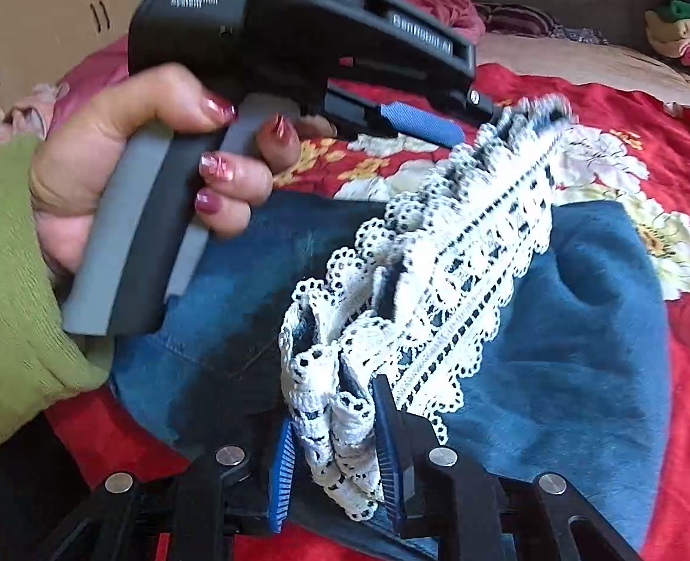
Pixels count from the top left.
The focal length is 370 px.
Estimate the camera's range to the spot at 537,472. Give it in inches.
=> 4.4
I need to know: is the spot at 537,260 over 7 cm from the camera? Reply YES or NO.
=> YES
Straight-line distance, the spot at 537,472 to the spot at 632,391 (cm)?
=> 6.1
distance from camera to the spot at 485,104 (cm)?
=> 15.2
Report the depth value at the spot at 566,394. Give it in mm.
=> 130
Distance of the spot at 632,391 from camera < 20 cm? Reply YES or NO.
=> YES
